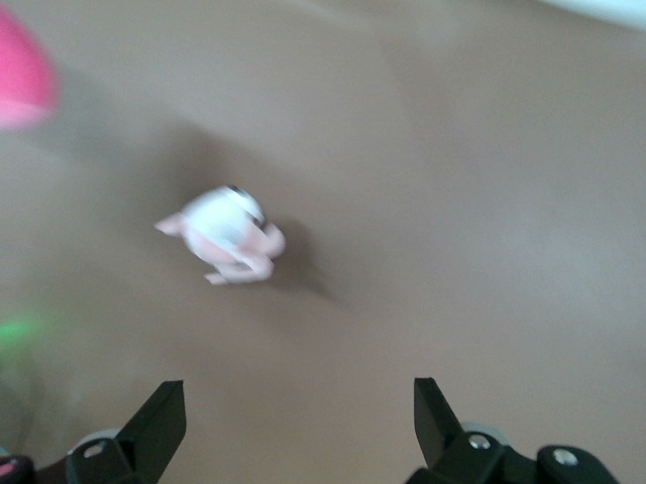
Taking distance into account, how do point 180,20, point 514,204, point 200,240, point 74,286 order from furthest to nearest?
1. point 74,286
2. point 180,20
3. point 514,204
4. point 200,240

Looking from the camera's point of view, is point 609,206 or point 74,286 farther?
point 74,286

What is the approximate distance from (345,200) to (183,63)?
1.337 ft

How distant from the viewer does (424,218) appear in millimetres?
614

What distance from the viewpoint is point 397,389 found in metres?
0.625

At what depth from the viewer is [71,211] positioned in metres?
0.788

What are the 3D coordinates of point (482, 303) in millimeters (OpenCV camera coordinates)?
(240, 91, 592)

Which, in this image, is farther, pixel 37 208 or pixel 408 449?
pixel 37 208

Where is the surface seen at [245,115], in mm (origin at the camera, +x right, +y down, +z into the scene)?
(-141, -227, 690)

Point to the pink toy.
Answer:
(21, 70)

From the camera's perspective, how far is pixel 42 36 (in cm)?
80.8

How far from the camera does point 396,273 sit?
625mm

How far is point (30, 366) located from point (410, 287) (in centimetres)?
80.2

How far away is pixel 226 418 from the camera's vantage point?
2.295 feet

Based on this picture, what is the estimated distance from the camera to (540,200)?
1.876 feet

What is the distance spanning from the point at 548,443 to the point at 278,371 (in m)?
0.430

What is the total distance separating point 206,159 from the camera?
710 mm

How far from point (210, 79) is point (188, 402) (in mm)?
597

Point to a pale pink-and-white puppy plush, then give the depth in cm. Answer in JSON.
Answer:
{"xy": [228, 236], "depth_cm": 52.7}
